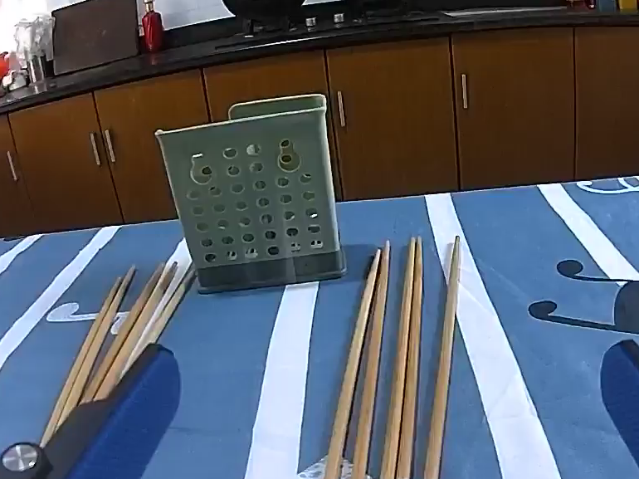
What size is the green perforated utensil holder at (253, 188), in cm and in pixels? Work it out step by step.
True size: about 15.7 cm
Edge pixels: (239, 103), (262, 285)
Apparent size = sqrt((262 - 239)^2 + (285 - 103)^2) = 183 px
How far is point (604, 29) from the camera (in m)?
1.52
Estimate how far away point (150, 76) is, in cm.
141.1
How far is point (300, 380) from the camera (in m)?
0.31
